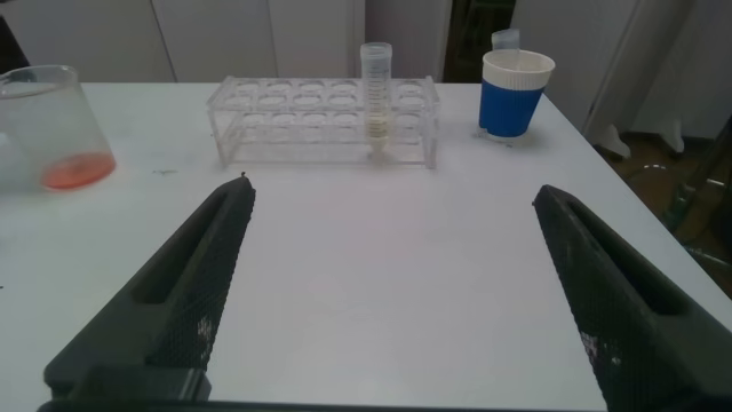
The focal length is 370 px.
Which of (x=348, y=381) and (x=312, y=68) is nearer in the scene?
(x=348, y=381)

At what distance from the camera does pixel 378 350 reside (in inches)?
9.78

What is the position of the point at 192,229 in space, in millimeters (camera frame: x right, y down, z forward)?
(-44, 5, 94)

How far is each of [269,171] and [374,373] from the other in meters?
0.253

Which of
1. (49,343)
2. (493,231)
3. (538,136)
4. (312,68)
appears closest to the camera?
(49,343)

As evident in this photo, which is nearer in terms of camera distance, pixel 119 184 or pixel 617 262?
pixel 617 262

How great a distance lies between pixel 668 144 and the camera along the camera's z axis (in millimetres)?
1740

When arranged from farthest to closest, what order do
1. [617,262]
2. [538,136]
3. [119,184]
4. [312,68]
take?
1. [312,68]
2. [538,136]
3. [119,184]
4. [617,262]

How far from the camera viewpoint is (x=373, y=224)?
13.51 inches

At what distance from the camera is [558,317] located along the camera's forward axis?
0.266 meters

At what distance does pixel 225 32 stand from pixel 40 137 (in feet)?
3.632

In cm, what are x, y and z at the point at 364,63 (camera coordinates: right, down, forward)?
(0.1, -14.4, 36.3)

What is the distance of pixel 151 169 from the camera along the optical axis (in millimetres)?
417

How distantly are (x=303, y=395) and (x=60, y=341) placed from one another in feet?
0.583

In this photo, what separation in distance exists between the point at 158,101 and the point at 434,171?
1.415 ft

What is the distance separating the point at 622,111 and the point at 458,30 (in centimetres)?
137.8

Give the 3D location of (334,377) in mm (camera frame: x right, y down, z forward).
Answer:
(-18, 106, 235)

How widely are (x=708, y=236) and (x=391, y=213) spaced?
144.5 cm

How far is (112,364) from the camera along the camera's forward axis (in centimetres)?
6.4

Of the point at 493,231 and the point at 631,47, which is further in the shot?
the point at 631,47

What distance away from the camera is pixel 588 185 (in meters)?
0.388

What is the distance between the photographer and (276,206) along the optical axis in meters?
0.363

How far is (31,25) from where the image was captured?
111.7 centimetres
